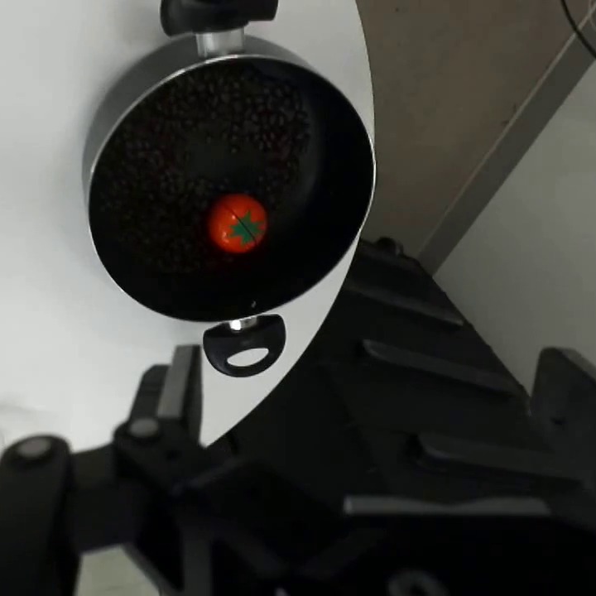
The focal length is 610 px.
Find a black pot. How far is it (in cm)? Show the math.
Location: (223, 84)
Opposite edges: (108, 94), (346, 250)
Span in pixels = sqrt((346 - 108)**2 + (250 - 94)**2) = 285 px
Real span ~ 27.4 cm
Distance = focal length * real span / span in pixels = 610 * 27.4 / 285 = 58.6 cm
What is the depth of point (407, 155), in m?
1.527
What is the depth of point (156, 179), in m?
0.573
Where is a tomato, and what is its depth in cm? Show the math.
Location: (237, 218)
Opposite edges: (208, 223), (266, 223)
Span in pixels = 266 - 208 = 58 px
Real span ~ 5.8 cm
Distance = focal length * real span / span in pixels = 610 * 5.8 / 58 = 61.0 cm
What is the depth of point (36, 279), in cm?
60.5
